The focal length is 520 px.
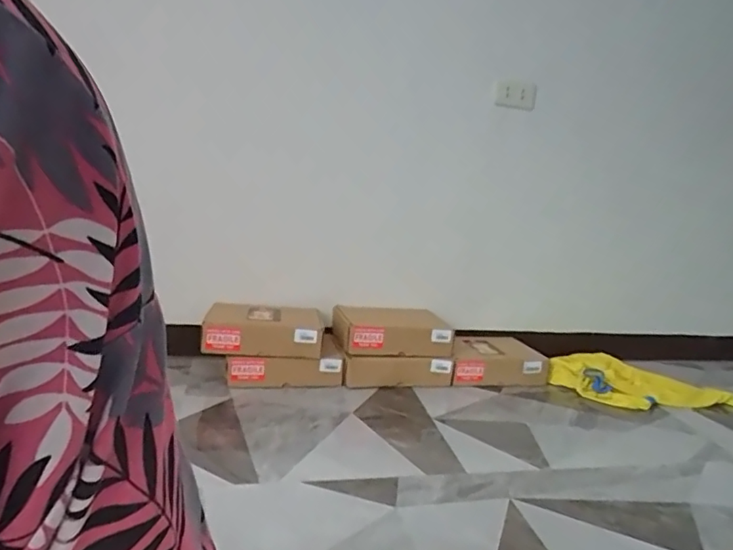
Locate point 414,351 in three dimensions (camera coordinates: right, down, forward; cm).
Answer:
(12.0, 19.4, 132.0)

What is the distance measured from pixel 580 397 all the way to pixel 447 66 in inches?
46.13

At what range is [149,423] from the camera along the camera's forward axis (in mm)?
206

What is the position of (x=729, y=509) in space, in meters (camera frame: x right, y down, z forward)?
(0.625, 0.404, 0.904)

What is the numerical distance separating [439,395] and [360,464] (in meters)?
0.45

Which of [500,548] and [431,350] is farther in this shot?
[431,350]

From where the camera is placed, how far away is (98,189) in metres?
0.16

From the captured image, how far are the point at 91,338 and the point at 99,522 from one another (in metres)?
0.08

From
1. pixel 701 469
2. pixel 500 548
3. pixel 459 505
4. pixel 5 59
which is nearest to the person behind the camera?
pixel 5 59

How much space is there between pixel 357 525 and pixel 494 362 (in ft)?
2.62

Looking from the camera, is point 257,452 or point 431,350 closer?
point 257,452

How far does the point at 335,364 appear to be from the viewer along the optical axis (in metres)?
1.25

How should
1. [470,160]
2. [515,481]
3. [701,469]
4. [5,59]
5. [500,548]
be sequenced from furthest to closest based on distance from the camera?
[701,469] > [515,481] > [500,548] > [470,160] > [5,59]

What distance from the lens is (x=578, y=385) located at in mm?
1445

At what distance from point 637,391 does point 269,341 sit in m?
1.00

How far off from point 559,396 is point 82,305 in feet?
4.79

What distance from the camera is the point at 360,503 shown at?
2.584 ft

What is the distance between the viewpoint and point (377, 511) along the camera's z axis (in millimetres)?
771

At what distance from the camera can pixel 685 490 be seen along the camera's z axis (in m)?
0.95

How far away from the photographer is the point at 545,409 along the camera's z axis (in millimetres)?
1298

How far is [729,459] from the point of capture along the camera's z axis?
1.11m

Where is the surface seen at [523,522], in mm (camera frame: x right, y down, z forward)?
(237, 374, 791)

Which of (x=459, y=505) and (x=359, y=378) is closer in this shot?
(x=459, y=505)
